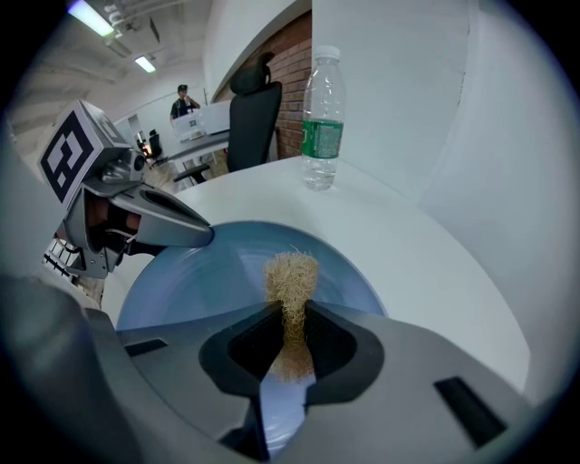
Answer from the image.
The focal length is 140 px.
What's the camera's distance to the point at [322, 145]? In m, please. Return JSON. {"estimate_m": 0.180}
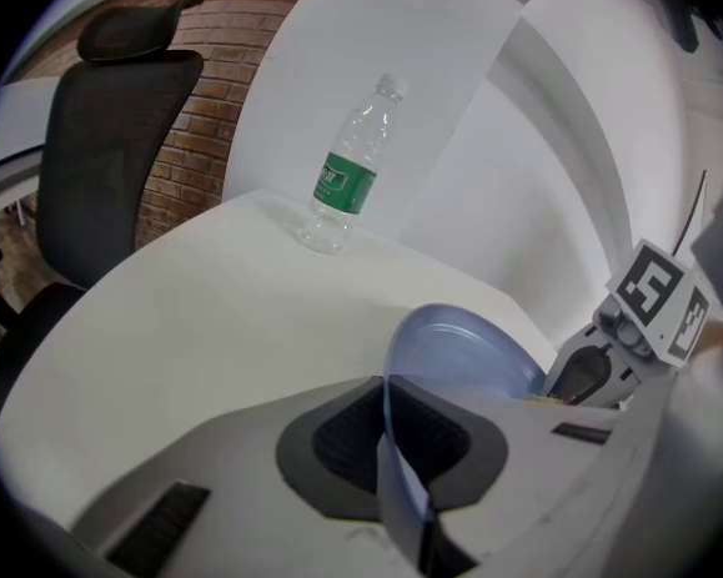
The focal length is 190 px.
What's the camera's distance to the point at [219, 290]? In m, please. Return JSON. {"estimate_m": 0.128}
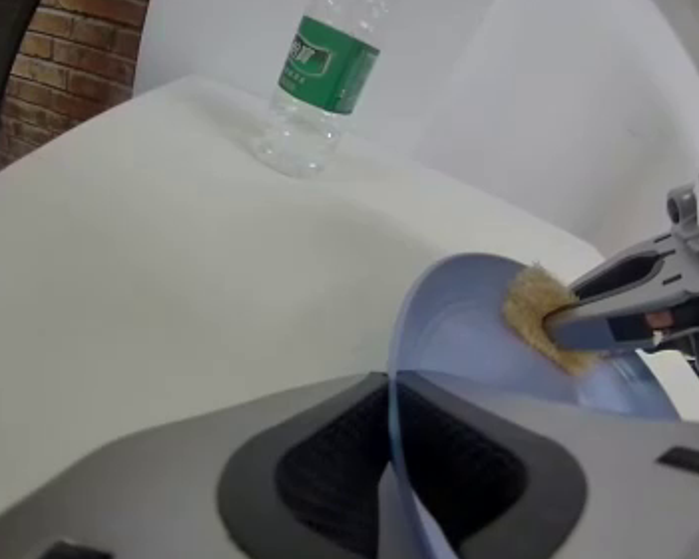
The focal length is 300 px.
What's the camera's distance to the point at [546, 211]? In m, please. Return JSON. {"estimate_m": 0.684}
